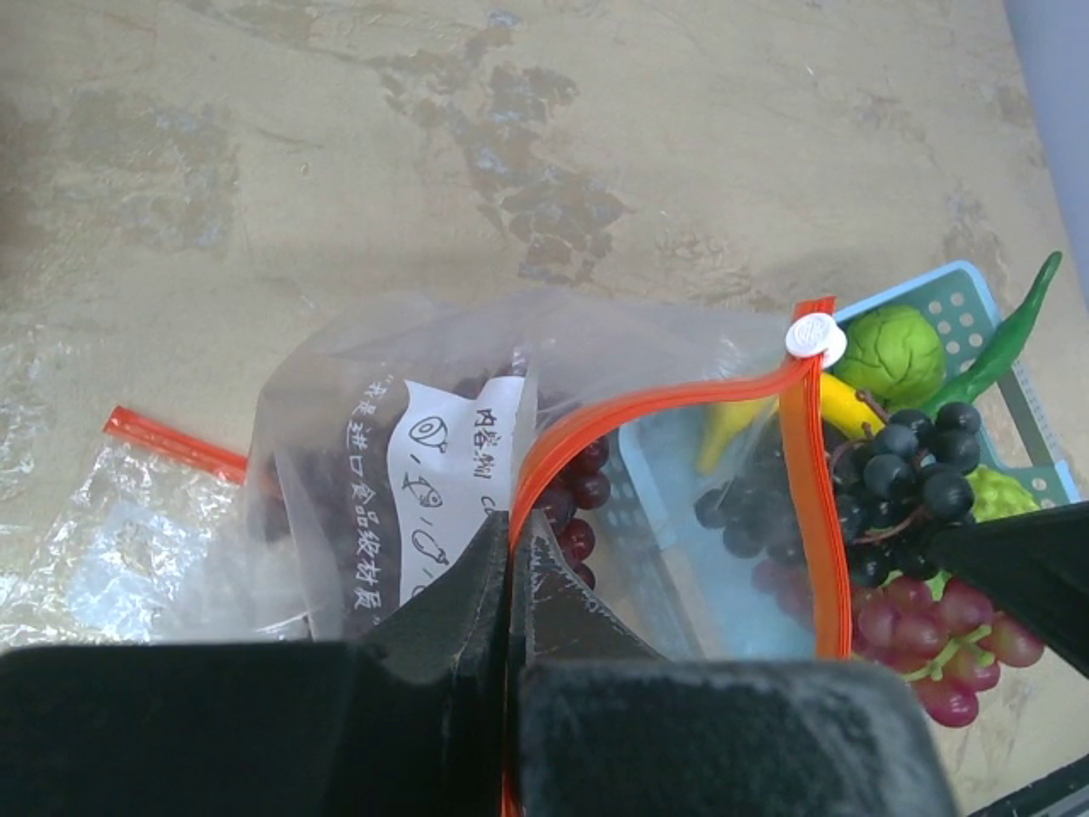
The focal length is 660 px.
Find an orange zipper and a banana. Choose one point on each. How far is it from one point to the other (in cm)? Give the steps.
Orange zipper: at (130, 426), depth ≈ 29.6 cm
Banana: at (841, 407), depth ≈ 41.2 cm
Gap across the image ≈ 37.2 cm
Depth gap = 41.2 - 29.6 = 11.6 cm
Distance = √(gap across the image² + depth gap²) = √(37.2² + 11.6²) = 39.0 cm
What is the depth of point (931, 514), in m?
0.288
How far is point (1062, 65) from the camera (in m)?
0.647
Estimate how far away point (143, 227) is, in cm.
31.4
